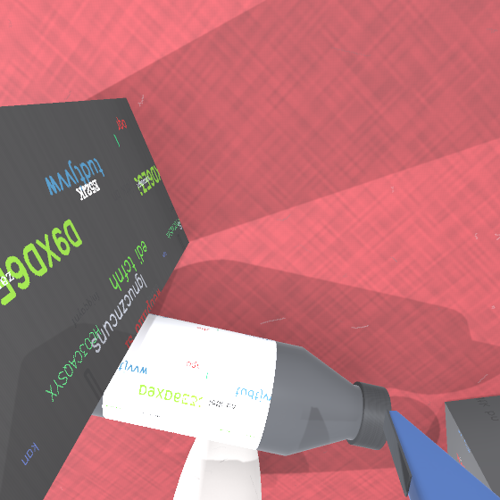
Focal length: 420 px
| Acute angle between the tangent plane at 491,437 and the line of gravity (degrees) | 0 |
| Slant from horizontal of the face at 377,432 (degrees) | 12 |
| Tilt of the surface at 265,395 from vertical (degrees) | 53 |
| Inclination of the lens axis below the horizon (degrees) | 69 |
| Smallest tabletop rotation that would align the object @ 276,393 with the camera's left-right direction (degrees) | 12 |
